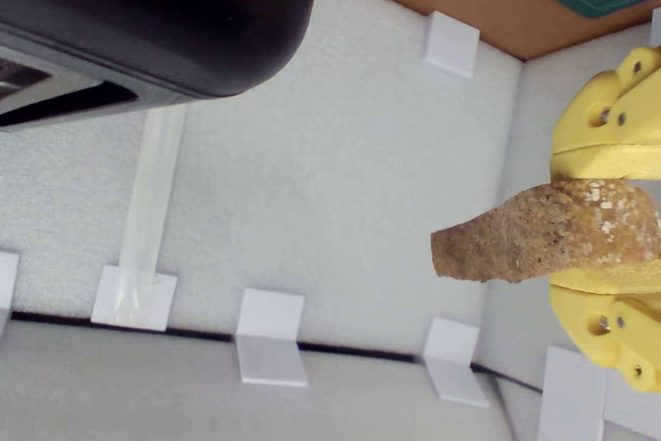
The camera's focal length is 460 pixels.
The breadth of the white block at pixel 452,41 is about 2.8 inches.
From where the picture was taken, the white block at pixel 452,41 is about 23.6 inches away.
